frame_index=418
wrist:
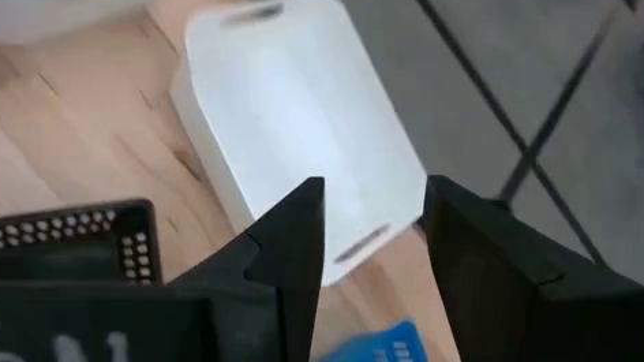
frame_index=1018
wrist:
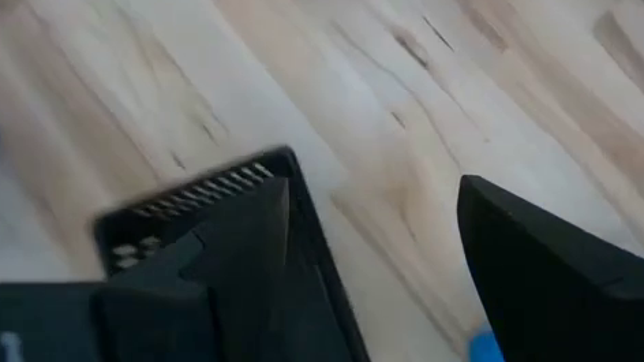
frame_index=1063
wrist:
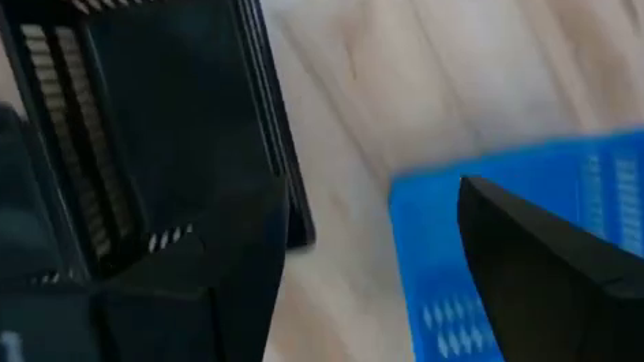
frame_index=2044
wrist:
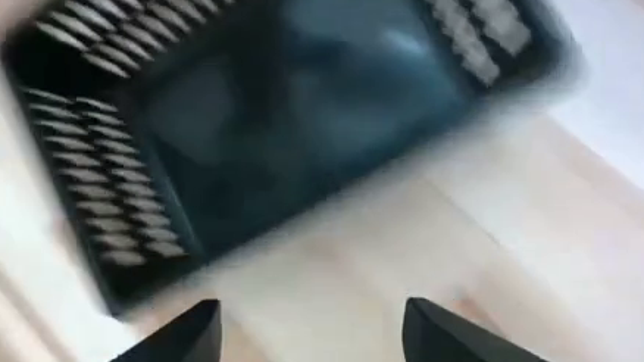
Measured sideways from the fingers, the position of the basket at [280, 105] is 0.009 metres to the left.
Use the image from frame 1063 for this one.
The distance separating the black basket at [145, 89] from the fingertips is 0.195 metres.
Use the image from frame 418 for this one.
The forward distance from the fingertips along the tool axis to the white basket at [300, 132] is 0.280 metres.
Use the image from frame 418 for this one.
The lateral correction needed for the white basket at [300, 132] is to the left.
